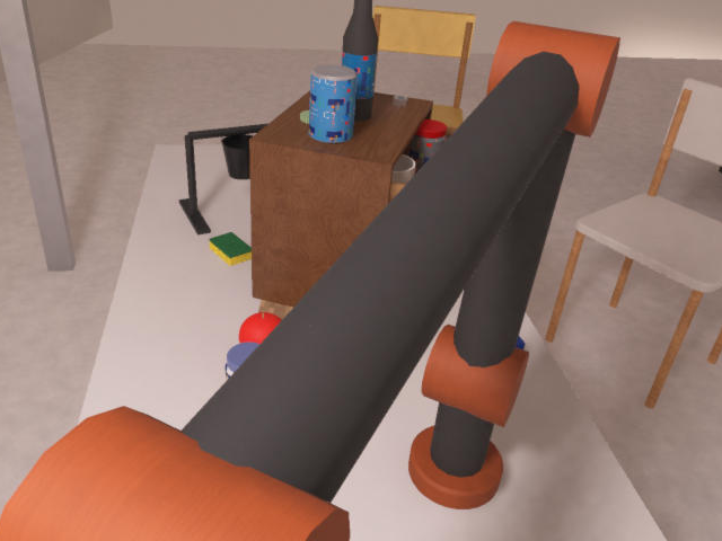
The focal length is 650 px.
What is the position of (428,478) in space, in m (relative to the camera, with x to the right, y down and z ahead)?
(0.087, 0.271, 0.854)

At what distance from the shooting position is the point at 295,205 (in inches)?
42.92

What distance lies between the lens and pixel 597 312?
2.442m

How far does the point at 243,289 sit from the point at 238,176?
301 mm

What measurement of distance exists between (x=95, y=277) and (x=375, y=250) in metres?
2.246

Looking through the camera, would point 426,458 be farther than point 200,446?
Yes

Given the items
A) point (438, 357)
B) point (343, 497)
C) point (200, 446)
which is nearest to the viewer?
point (200, 446)

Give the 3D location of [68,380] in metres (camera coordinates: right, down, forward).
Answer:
(-0.877, 0.329, 1.922)

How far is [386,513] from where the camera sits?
84.3cm

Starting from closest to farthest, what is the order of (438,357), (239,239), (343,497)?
1. (438,357)
2. (343,497)
3. (239,239)

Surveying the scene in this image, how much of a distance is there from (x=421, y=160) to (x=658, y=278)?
182.3 cm

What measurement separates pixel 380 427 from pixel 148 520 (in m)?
0.768

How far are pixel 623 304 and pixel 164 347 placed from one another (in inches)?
76.21

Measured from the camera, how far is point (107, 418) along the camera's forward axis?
26.2 cm

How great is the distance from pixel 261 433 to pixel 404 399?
30.61 inches

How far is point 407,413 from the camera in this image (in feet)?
3.279

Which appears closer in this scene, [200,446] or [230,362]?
[200,446]

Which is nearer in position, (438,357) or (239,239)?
(438,357)

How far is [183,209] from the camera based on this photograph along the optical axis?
148.4 cm

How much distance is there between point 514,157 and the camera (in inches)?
18.93

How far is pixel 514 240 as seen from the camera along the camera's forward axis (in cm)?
70.0

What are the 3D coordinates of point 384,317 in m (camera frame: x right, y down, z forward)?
(0.012, 0.024, 0.332)

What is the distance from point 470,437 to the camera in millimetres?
820
